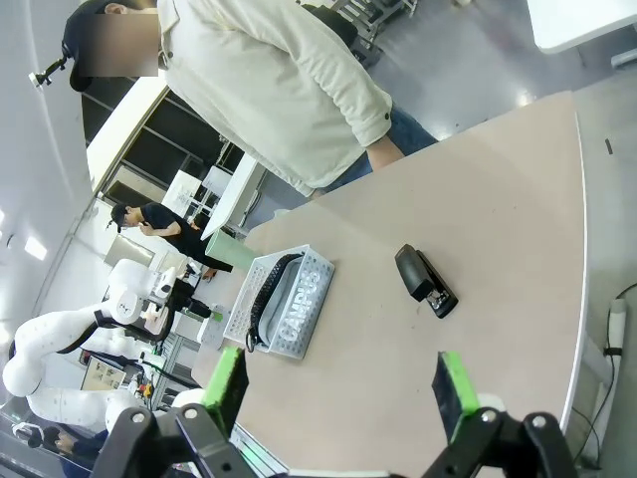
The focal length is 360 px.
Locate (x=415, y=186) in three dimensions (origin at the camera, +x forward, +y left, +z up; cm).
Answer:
(60.0, -16.6, 10.2)

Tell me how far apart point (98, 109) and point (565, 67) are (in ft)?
21.094

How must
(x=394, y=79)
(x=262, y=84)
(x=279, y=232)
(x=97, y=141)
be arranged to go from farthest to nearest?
1. (x=97, y=141)
2. (x=394, y=79)
3. (x=279, y=232)
4. (x=262, y=84)

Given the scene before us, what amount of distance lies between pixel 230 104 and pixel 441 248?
0.565m

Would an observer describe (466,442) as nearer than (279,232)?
Yes

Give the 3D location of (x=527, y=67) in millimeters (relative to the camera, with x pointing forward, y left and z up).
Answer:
(1583, -1147, 986)

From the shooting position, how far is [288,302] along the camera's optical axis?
64.0 cm

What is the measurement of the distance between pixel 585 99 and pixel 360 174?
122.0 cm

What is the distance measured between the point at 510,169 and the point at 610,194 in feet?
3.143

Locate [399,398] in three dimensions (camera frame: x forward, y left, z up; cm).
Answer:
(41.5, -10.0, -19.0)

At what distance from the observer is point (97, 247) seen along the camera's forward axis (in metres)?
5.391

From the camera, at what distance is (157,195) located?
648.5cm

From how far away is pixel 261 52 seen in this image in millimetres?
655

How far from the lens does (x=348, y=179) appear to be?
0.898 metres

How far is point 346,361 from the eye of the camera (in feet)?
1.758

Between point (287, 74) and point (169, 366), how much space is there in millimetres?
2298

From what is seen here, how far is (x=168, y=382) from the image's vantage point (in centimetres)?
220.4

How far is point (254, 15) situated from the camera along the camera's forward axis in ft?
1.873

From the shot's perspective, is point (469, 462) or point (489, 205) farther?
point (489, 205)

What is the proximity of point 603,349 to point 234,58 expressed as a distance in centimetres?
123.6

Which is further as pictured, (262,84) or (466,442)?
(262,84)

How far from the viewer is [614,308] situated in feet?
2.679

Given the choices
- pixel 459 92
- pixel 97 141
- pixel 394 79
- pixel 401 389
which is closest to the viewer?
pixel 401 389
